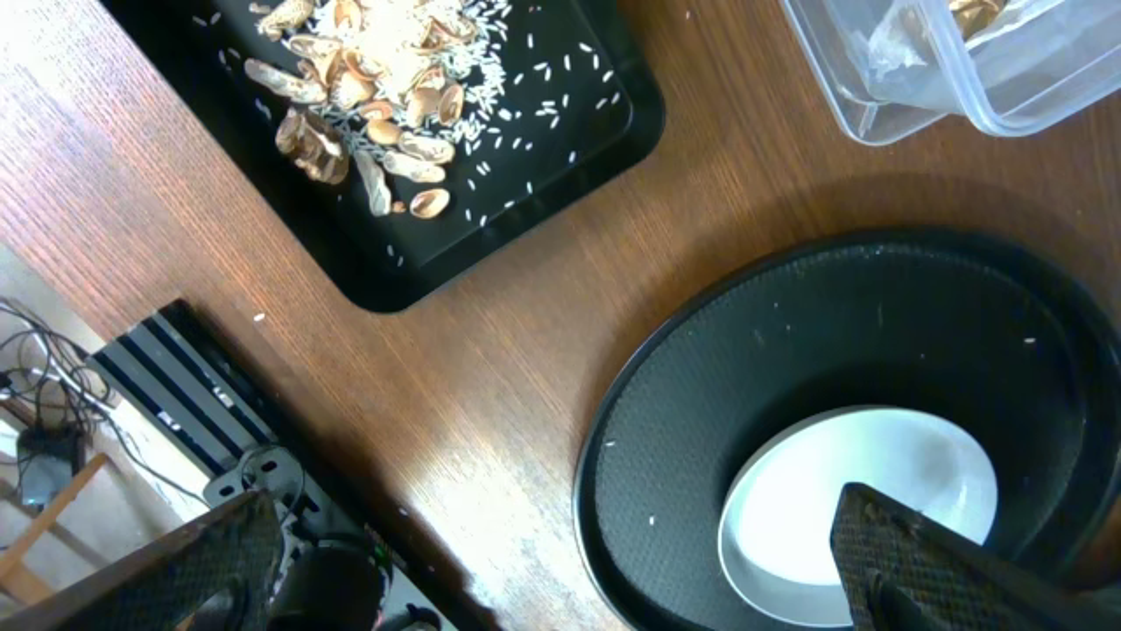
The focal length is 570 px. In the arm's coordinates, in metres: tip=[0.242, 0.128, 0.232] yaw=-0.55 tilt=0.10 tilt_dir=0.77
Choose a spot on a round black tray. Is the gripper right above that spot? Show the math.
Round black tray: at (923, 321)
Where the gripper would land: (553, 223)
Gap right in the picture ≈ 0.229 m
Gap up in the picture ≈ -0.059 m
Picture right, in the arm's axes = (cos(yaw), sin(yaw)) = (cos(-0.55), sin(-0.55)) = (0.853, -0.523)
Picture up, in the arm's axes = (-sin(yaw), cos(yaw)) = (0.523, 0.853)
Move = gap right × picture right + gap up × picture up = 0.229 × (0.853, -0.523) + (-0.059) × (0.523, 0.853) = (0.164, -0.170) m
New position = tip + move = (0.242, 0.128) + (0.164, -0.170) = (0.406, -0.042) m
Distance to move = √(0.164² + (-0.170)²) = 0.236 m
Lined up (within 0.02 m)? 0.236 ≥ 0.02, so no
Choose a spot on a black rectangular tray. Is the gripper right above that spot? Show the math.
Black rectangular tray: at (394, 255)
Where the gripper would land: (553, 223)
Gap right in the picture ≈ -0.091 m
Gap up in the picture ≈ -0.018 m
Picture right, in the arm's axes = (cos(yaw), sin(yaw)) = (cos(-0.55), sin(-0.55)) = (0.853, -0.523)
Picture up, in the arm's axes = (-sin(yaw), cos(yaw)) = (0.523, 0.853)
Move = gap right × picture right + gap up × picture up = -0.091 × (0.853, -0.523) + (-0.018) × (0.523, 0.853) = (-0.087, 0.032) m
New position = tip + move = (0.242, 0.128) + (-0.087, 0.032) = (0.155, 0.160) m
Distance to move = √((-0.087)² + 0.032²) = 0.093 m
Lined up (within 0.02 m)? 0.093 ≥ 0.02, so no
